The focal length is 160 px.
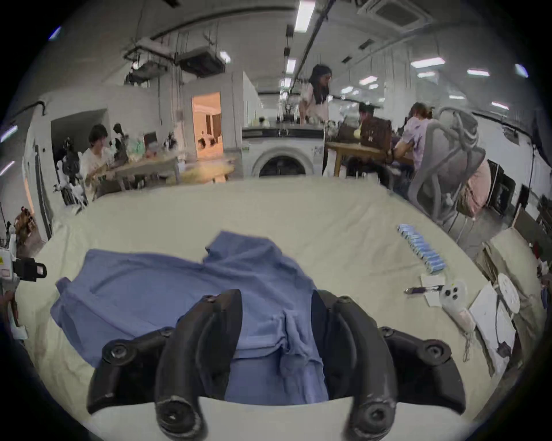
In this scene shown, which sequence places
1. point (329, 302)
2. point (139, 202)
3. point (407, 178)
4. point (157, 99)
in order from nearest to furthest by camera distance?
point (329, 302) → point (139, 202) → point (407, 178) → point (157, 99)

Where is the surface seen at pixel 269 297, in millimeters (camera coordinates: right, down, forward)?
(-10, 122, 240)

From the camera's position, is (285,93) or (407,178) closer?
(407,178)

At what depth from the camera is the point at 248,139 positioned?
1022 millimetres

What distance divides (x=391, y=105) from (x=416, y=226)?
630.6 centimetres

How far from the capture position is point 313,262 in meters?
0.32

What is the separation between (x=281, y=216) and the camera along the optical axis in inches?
19.30

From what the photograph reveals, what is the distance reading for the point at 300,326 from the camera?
0.20m

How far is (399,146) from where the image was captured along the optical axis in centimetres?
88.6

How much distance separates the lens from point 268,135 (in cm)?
100.7

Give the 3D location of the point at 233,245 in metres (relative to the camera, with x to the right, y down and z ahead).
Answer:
(-0.082, 0.048, 0.302)

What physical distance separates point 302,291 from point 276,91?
7.38 m

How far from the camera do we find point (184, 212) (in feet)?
1.73

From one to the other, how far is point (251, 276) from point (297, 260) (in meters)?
0.11

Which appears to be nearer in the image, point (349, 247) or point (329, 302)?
point (329, 302)

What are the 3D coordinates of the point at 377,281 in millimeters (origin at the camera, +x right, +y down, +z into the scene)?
(201, 120, 268)

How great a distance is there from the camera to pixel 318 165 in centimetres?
112.1

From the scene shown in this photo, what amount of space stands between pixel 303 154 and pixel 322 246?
2.918ft

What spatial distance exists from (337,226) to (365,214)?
145 millimetres

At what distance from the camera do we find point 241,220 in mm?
470

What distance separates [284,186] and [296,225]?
0.34m

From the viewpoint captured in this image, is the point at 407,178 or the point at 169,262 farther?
the point at 407,178

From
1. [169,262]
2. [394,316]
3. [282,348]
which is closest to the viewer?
[282,348]
